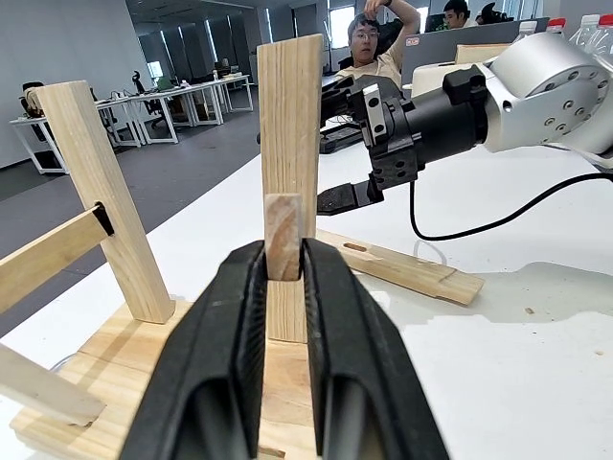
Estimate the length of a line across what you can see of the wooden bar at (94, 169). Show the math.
Actual span ≈ 21.0 cm
Opposite edges: (60, 84), (155, 322)
Apparent span = sqrt((155 - 60)^2 + (322 - 84)^2) = 256 px
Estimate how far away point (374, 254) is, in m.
0.333
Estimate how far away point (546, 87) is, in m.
0.184
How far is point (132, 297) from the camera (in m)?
0.280
